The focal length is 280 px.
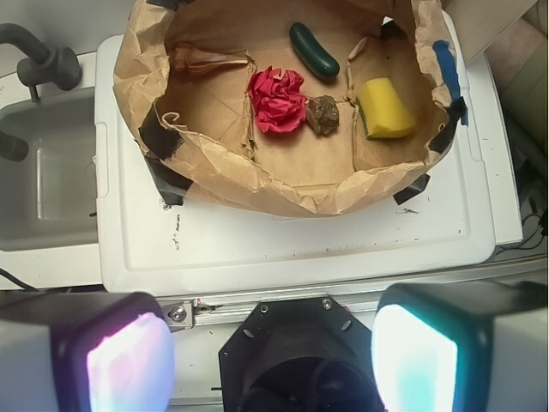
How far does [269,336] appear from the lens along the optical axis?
25.6cm

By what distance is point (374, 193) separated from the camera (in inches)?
6.72

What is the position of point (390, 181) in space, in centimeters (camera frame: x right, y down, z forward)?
(7.9, -1.7, 17.0)

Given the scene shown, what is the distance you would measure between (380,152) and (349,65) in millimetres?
96

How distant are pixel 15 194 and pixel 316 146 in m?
0.401

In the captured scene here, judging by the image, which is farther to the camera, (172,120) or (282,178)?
(282,178)

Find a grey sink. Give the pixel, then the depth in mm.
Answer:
(46, 180), 389 mm

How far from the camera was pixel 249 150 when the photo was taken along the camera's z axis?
271 mm

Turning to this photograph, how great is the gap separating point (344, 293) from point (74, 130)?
0.409 metres

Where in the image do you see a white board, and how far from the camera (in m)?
(292, 239), 0.287 m

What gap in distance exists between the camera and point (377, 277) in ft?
0.924

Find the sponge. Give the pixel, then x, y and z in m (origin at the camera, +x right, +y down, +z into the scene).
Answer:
[384,108], at (0.116, -0.095, 0.259)

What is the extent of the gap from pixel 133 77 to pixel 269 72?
118 mm

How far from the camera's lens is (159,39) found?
20.5cm

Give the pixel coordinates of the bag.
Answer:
(283,184)

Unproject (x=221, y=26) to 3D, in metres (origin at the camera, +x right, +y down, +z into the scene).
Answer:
(-0.042, -0.196, 0.293)

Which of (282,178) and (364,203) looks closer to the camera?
(364,203)

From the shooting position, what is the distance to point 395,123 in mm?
258

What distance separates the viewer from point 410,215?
0.285 metres

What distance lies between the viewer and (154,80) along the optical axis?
0.646ft
